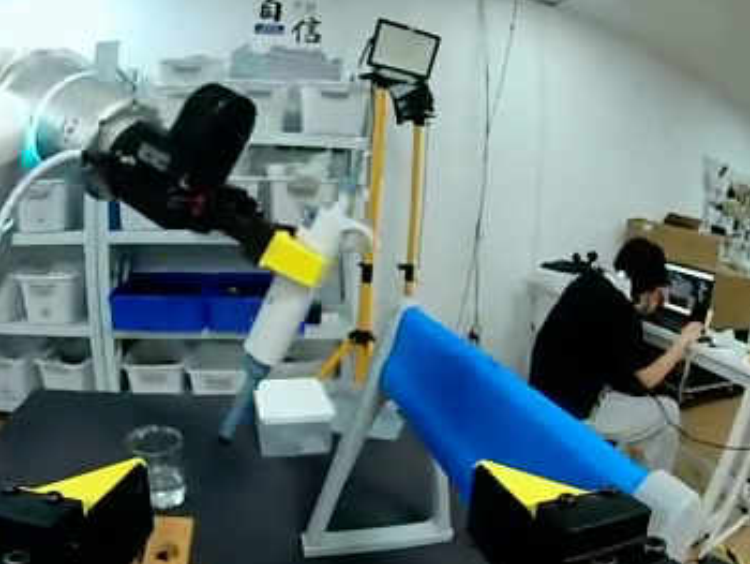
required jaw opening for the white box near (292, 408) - 0.102 m
